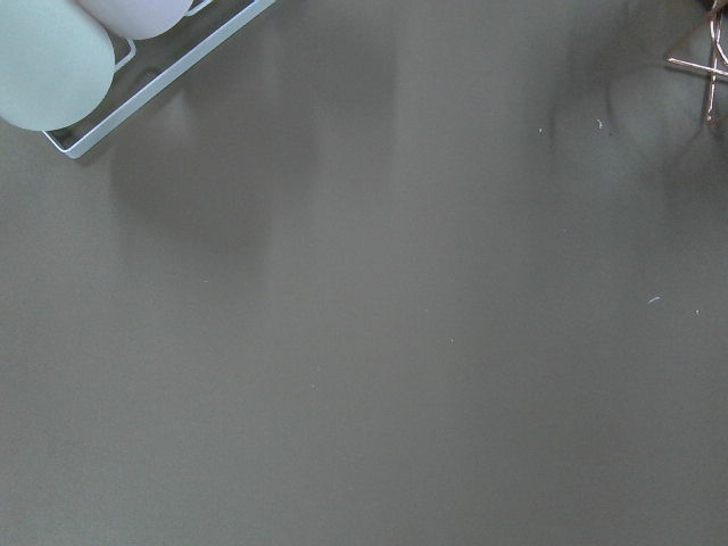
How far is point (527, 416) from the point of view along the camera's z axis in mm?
370

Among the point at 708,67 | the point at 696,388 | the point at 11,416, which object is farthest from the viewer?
the point at 708,67

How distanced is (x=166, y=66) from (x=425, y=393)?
29.7 centimetres

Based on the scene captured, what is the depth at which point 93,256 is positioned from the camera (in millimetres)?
366

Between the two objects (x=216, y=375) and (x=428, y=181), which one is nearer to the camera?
(x=216, y=375)

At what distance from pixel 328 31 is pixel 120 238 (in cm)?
21.3

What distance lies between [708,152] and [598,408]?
21.1cm

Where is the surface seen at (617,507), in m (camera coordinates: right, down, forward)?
(0.175, 0.161, 0.366)

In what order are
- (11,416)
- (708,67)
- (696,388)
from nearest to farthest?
(11,416) → (696,388) → (708,67)

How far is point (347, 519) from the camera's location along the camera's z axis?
13.99 inches

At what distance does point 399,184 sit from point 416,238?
41 mm

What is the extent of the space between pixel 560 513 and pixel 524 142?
264 mm

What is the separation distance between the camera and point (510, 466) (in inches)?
14.37

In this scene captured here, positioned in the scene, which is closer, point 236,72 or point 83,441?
point 83,441

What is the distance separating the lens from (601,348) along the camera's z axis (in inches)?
14.87

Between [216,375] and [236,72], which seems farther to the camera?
[236,72]

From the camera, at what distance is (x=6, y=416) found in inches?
13.80

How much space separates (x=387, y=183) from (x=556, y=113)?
13.9 cm

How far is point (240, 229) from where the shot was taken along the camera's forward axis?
37.3cm

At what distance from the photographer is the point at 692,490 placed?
37.0 centimetres

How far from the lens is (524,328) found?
0.376 m

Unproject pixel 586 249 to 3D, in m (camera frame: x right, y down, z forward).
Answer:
(0.162, -0.019, 0.385)

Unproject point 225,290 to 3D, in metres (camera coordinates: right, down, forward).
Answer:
(-0.096, 0.010, 0.368)
